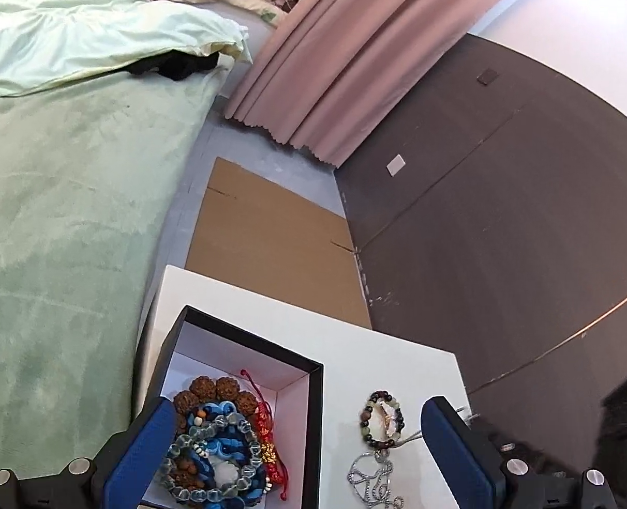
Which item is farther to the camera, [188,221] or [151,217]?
[188,221]

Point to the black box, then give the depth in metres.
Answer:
[312, 446], 0.171 metres

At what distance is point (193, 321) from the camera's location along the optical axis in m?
0.183

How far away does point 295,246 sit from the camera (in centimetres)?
118.5

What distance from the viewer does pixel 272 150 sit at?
1591 millimetres

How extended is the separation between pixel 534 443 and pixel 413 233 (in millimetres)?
834

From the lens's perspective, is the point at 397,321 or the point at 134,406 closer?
the point at 134,406

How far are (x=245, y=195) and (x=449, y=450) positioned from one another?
3.942 feet

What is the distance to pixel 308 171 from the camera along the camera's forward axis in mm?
1679

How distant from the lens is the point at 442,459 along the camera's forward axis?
7.9 centimetres

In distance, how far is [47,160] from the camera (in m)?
0.237

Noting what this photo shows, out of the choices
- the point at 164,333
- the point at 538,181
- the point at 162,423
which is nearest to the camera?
the point at 162,423

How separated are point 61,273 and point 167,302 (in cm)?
9.3

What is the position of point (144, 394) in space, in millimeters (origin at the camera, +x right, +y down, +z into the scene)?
(-113, 90, 175)

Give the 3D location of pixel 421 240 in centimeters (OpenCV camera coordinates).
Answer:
(39.2, -6.1, 111.3)

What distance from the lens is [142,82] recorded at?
44.7 centimetres

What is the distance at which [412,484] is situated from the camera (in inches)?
10.16

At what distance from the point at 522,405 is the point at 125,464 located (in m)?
0.833
